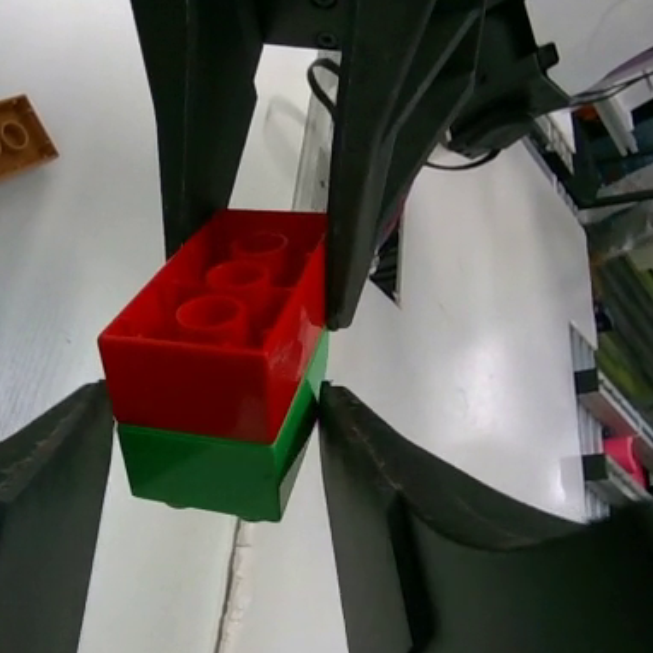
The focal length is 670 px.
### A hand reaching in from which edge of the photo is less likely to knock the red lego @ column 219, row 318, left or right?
right

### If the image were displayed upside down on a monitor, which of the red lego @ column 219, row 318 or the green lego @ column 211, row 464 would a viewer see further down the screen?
the red lego

